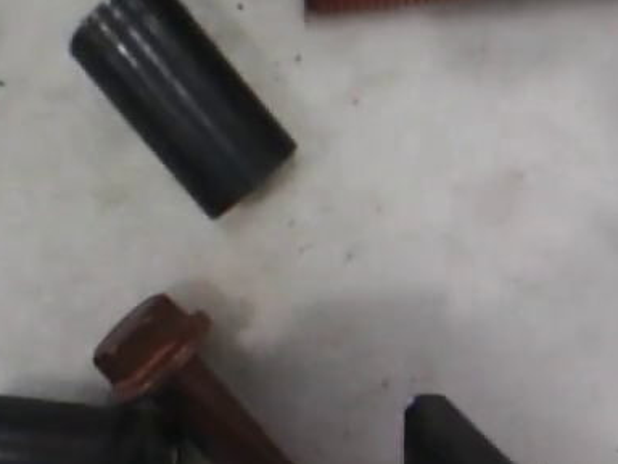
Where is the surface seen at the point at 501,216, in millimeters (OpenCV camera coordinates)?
(30, -2, 126)

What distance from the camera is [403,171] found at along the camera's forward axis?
0.124m

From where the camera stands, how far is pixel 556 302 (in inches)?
5.10

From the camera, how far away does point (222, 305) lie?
0.128 metres

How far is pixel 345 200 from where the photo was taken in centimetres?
12.5

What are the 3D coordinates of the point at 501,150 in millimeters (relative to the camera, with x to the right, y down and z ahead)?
(30, -13, 124)

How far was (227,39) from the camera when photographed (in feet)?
0.392

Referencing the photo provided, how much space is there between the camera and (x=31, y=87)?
0.120m

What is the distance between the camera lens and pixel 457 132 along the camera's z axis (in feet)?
0.405

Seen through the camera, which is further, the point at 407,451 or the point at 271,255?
the point at 271,255

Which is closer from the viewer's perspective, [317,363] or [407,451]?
[407,451]

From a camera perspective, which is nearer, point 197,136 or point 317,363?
point 197,136

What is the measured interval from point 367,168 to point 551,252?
0.032m

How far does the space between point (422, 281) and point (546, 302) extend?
0.80 inches

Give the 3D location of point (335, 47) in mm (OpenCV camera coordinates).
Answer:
(4, -28, 120)

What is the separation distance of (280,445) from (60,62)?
0.235 feet

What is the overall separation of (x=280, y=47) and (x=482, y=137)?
0.112ft

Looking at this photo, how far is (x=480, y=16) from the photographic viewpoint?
0.120m

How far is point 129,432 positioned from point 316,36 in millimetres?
64

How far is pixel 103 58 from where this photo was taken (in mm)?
106

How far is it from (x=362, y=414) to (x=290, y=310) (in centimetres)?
2.2
